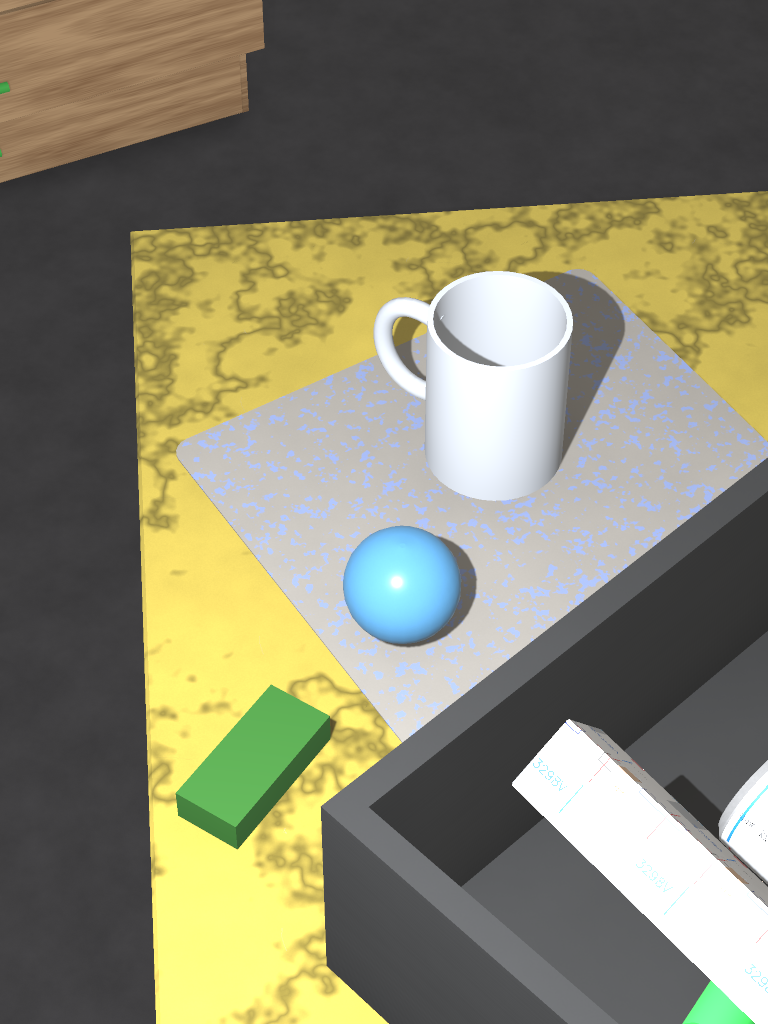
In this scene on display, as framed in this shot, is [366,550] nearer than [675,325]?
Yes

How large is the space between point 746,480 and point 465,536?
0.604 feet

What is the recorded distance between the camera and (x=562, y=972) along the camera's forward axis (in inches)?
38.59

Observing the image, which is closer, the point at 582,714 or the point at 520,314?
the point at 582,714

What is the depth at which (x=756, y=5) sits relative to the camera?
287.8 cm

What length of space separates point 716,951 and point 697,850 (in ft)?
0.124

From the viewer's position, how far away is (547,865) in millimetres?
1017

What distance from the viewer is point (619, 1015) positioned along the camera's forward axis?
96.6 cm

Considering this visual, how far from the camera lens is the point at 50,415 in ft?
7.845

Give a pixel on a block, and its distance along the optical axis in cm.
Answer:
[253, 766], 103.5 cm

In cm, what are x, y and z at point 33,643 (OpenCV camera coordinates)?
(-33.6, 12.6, 218.5)

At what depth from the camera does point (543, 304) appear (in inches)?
45.16

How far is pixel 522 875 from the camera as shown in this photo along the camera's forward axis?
1.013 meters

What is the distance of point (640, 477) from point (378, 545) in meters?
0.174

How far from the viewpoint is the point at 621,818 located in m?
0.872

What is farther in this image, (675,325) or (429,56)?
(429,56)

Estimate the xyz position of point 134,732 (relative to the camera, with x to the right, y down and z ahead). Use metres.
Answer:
(-0.231, 0.205, 2.114)

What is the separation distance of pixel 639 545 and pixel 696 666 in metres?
0.100
